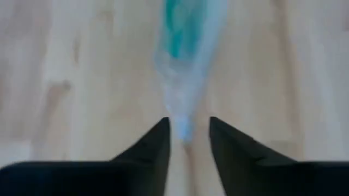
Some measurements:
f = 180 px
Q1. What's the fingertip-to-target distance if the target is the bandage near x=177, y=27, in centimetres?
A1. 16.9 centimetres

